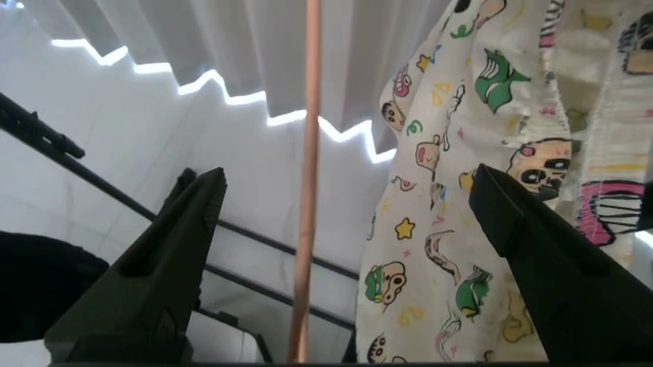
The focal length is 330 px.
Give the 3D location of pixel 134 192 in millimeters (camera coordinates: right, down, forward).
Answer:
(-637, 35, 1120)

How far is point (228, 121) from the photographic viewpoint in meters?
1.22

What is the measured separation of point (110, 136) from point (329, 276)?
91.8 centimetres

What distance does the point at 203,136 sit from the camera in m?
1.20

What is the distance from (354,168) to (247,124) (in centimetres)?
42.1

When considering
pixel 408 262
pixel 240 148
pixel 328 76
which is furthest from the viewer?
pixel 240 148

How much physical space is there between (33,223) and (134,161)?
0.36 metres

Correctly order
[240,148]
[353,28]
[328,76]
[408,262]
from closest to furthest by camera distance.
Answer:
[408,262] → [353,28] → [328,76] → [240,148]

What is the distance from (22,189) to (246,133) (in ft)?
2.52

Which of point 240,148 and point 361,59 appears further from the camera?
point 240,148

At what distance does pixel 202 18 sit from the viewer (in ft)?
3.22

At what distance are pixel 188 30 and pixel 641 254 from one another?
1659mm

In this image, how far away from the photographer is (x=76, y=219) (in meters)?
1.08

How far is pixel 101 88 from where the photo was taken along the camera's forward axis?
49.13 inches

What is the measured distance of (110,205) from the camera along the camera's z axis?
1.10m

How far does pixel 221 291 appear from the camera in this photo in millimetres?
1016

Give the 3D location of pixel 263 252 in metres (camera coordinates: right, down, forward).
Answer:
(-0.188, 0.224, 1.062)

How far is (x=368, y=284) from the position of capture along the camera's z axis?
0.42 meters

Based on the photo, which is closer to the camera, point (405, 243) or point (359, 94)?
point (405, 243)

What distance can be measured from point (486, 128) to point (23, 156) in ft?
4.90

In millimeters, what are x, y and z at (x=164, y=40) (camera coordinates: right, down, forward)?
(-529, -476, 1112)

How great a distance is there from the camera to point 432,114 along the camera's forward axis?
1.009 feet

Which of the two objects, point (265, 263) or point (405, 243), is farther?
point (265, 263)
